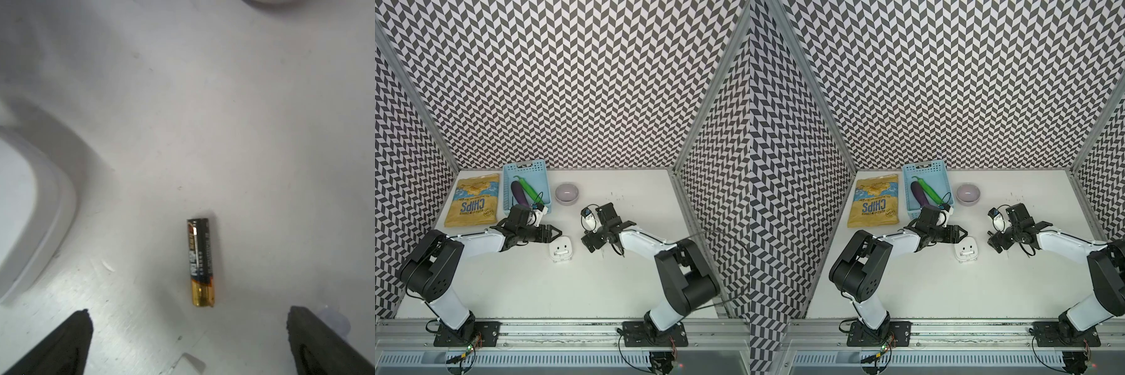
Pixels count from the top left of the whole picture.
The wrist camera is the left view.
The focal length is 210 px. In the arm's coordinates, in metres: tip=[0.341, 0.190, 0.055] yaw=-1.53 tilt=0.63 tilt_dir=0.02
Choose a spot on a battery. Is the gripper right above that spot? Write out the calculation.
Battery: pixel (201, 261)
Where the gripper would land: (173, 288)
Gap right in the image ≈ 0.016 m
Gap up in the image ≈ 0.016 m
Image right, in the arm's axes = (cos(yaw), sin(yaw)) = (cos(-1.53), sin(-1.53)) = (0.041, -0.999)
Image up, in the arm's axes = (-sin(yaw), cos(yaw)) = (0.999, 0.041)
Move = gap right * image right + gap up * image up = 0.016 * (0.041, -0.999) + 0.016 * (0.999, 0.041) = (0.017, -0.015) m
Target = tip + move = (0.341, 0.190) + (0.017, -0.015) = (0.358, 0.175) m
Distance to move = sqrt(0.017^2 + (-0.015)^2) = 0.023 m
Lined up (within 0.02 m)? 0.023 >= 0.02, so no
